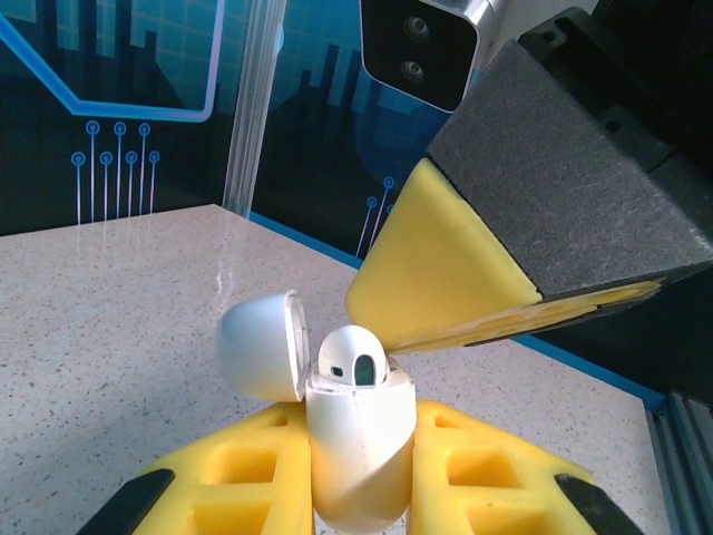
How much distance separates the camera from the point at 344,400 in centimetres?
7.2

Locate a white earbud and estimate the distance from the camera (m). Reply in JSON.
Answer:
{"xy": [354, 361], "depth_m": 0.077}

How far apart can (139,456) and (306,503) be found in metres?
0.27

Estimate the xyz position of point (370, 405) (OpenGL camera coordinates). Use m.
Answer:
(0.002, -0.023, -0.072)

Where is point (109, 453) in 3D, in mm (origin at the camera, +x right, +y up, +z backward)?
(-161, -121, -280)

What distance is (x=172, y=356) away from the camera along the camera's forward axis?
381 mm

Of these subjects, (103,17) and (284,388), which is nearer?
(284,388)

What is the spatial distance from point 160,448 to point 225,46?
23.54 inches

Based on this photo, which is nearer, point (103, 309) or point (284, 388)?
point (284, 388)

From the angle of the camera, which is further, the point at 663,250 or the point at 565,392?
the point at 565,392

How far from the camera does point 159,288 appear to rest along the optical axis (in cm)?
47.5

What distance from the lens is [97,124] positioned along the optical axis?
1.774 ft

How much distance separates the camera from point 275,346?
2.98 inches

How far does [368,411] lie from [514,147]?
0.184 feet

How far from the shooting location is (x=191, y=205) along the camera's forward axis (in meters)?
0.73

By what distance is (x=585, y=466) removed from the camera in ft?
1.25

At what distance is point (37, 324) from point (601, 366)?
65.2 cm

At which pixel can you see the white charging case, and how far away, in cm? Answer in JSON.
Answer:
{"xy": [362, 428], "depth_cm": 7.2}

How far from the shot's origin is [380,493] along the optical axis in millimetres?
73
